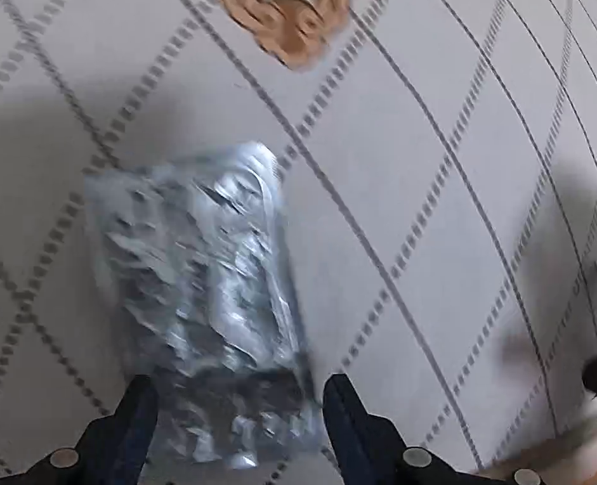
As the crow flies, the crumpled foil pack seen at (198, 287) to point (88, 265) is 39 millimeters.
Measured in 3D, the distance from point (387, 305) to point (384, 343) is 14 millimeters.
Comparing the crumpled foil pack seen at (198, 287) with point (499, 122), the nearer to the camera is the crumpled foil pack seen at (198, 287).
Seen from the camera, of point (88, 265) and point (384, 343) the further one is point (384, 343).
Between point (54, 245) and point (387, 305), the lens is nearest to point (54, 245).
